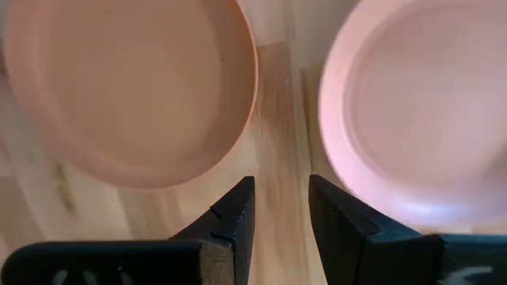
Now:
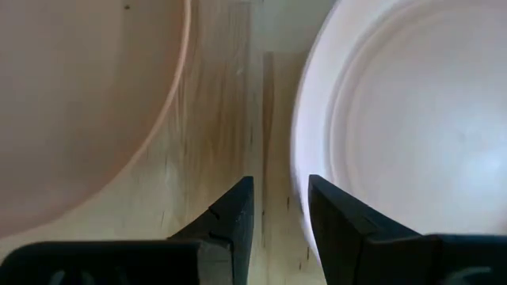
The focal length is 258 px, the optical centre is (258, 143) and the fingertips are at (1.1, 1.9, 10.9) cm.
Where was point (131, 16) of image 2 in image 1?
[225, 65]
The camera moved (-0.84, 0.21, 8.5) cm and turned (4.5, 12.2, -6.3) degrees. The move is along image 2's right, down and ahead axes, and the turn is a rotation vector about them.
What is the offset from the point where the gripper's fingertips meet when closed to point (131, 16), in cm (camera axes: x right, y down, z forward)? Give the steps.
Same point in image 1: (225, 65)
Lens distortion: small
With the camera's turn undone = (225, 65) rotated by (-4.5, -12.2, 6.3) degrees = (176, 77)
Shift in y = 77 - 16 = 61 px
Pixels from centre = 77 - 143 = -66 px
Depth = (focal length * move down - pixels from centre * move ahead) / shift = (258 * 0.21 - (-66) * 8.5) / 61 = (54.18 - (-561)) / 61 = 615.18 / 61 = 10.1 cm
Right of the camera = (x - centre x) * depth / focal length = (131 - 258) * 10.1 / 258 = -5.0 cm
Down from the camera = (y - centre y) * depth / focal length = (16 - 143) * 10.1 / 258 = -5.0 cm
Offset = (right, down, depth) - fingertips = (-5.0, -5.0, 10.1) - (1.1, 1.9, 10.9) = (-6.1, -6.9, -0.8) cm
Would closing now pinch that exact spot? no
